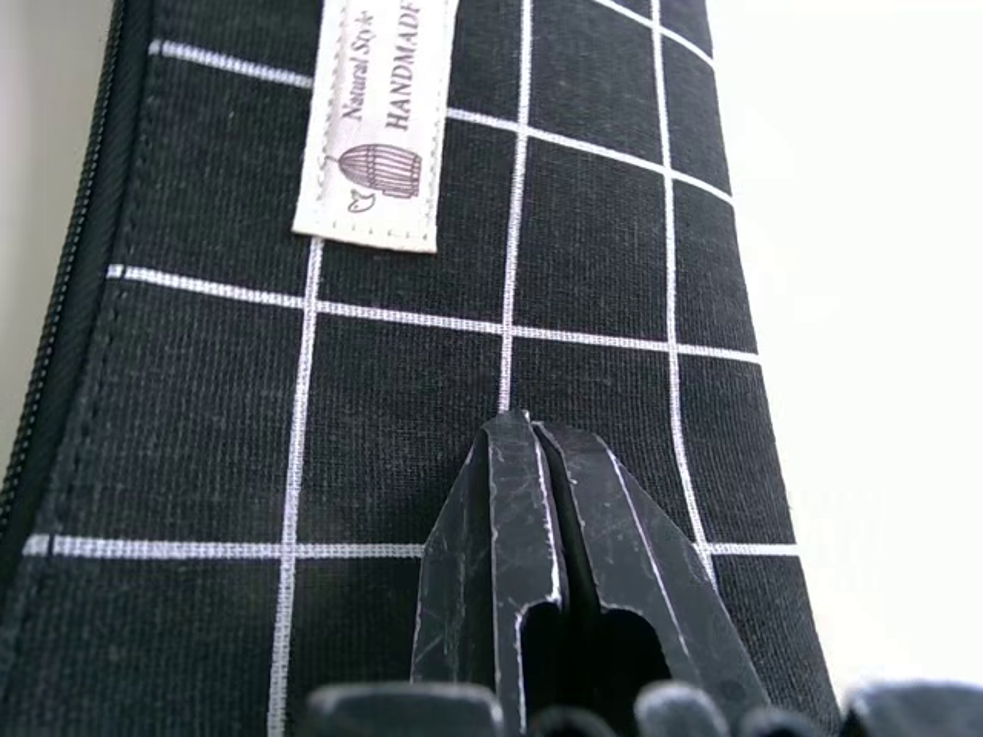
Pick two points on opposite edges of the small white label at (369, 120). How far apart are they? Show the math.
True size: about 2.3 cm
Opposite edges: (310, 115), (443, 127)
Size in pixels = sqrt((443 - 310)^2 + (127 - 115)^2) = 134 px
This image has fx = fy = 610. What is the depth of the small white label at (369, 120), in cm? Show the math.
Distance = focal length * true size / size in pixels = 610 * 2.3 / 134 = 10.5 cm
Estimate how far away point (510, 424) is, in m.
0.084
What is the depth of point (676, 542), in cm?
6.6
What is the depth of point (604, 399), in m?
0.111
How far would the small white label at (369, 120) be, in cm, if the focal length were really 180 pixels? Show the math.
Distance = focal length * true size / size in pixels = 180 * 2.3 / 134 = 3.1 cm
